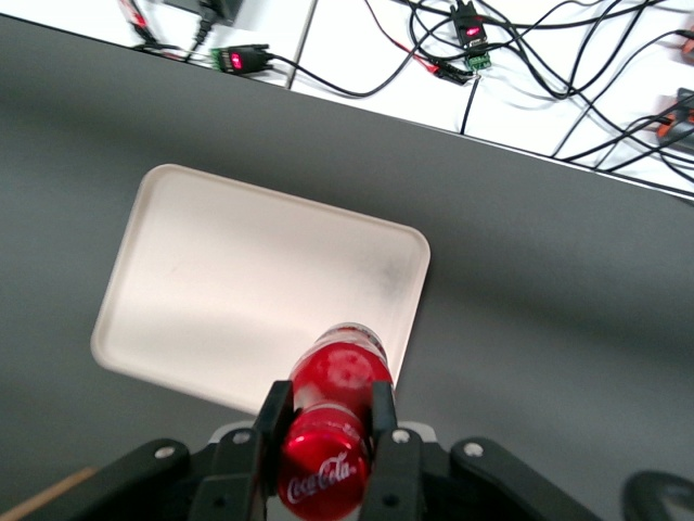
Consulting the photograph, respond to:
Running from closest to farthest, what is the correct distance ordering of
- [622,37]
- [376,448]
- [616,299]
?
[376,448], [616,299], [622,37]

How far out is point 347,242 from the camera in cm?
52.6

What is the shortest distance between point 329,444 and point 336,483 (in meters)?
0.011

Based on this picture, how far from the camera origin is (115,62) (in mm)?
564

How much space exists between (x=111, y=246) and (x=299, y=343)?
0.911 feet

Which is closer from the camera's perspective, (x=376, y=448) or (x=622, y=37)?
(x=376, y=448)

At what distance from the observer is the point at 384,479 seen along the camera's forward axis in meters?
0.084

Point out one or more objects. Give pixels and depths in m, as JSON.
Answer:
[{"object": "glossy plastic coke bottle", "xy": [331, 423], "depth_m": 0.117}]

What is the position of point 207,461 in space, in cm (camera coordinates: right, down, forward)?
(-3.5, 4.9, 10.0)

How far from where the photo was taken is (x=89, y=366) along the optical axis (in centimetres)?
52.7

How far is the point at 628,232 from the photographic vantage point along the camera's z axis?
1.681ft

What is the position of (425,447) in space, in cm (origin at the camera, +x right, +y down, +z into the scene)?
(1.8, 4.7, 10.4)

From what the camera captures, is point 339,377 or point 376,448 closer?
point 376,448

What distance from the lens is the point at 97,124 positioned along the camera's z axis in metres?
0.556

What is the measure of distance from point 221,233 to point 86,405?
275 millimetres

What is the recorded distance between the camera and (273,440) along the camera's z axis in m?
0.119

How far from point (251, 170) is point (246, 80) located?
0.123 m

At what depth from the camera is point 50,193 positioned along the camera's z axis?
21.69 inches
